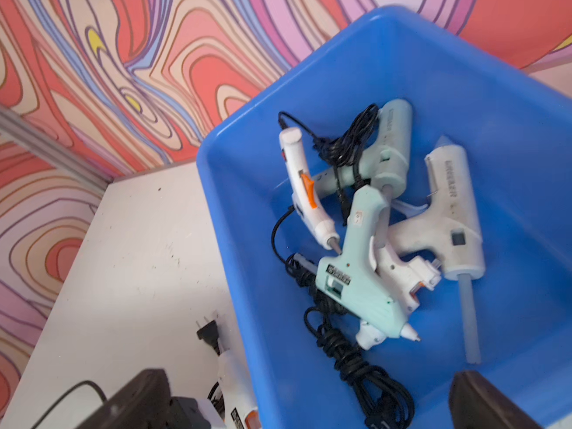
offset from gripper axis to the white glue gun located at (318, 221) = Right 2mm, then down 65mm.
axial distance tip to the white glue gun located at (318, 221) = 239mm.
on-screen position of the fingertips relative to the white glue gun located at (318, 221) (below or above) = Below.
